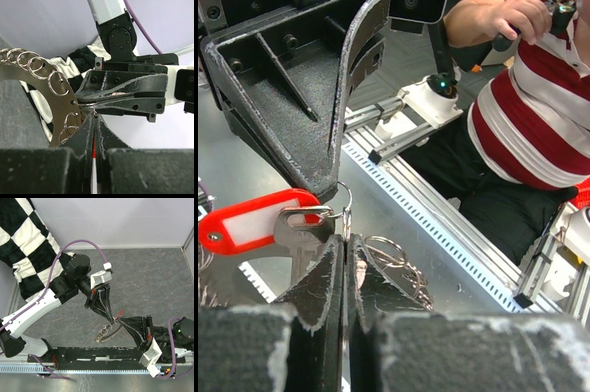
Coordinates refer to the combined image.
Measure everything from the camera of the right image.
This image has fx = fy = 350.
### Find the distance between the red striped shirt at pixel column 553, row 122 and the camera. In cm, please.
roughly 83.8 centimeters

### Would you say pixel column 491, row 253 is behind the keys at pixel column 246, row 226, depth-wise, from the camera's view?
yes

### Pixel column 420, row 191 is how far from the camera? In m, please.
roughly 0.816 meters

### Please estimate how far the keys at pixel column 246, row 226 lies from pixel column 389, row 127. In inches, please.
roughly 30.6 inches

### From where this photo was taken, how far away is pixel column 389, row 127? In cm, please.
roughly 88.9 centimeters

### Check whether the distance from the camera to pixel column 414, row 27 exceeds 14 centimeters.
yes

